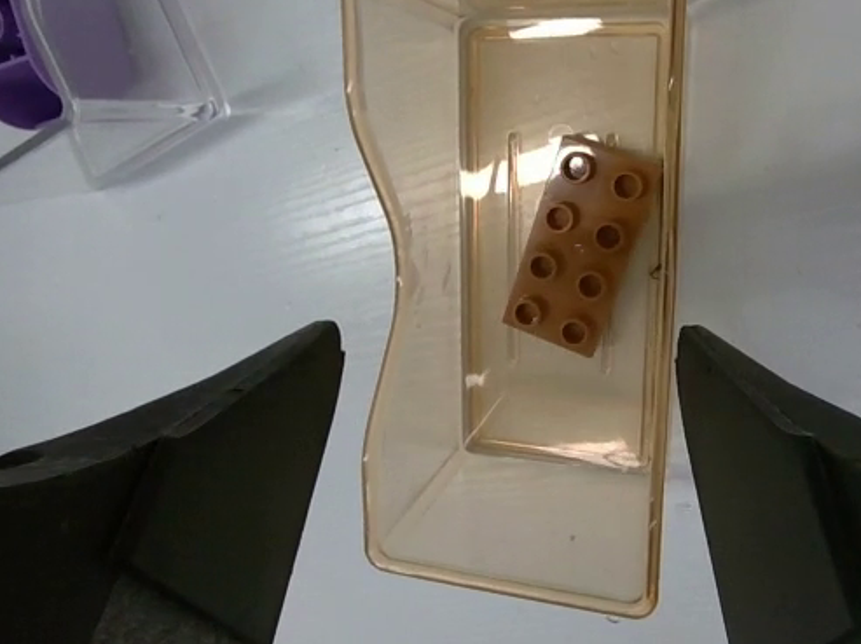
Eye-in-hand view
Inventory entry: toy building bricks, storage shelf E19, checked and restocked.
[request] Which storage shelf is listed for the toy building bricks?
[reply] The toy building bricks are listed on shelf E19.
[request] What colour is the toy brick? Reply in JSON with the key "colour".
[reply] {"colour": "brown"}
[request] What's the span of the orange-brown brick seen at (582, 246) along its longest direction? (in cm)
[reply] 6.4
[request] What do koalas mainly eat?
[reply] Koalas mainly eat eucalyptus leaves.
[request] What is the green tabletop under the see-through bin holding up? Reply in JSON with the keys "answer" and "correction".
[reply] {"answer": "the see-through bin, among other things", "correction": "the tabletop is white, not green"}
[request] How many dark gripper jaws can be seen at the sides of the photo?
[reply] Two jaws
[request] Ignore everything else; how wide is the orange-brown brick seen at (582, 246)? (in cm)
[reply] 3.2
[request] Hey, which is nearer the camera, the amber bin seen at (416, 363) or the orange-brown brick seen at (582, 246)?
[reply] orange-brown brick
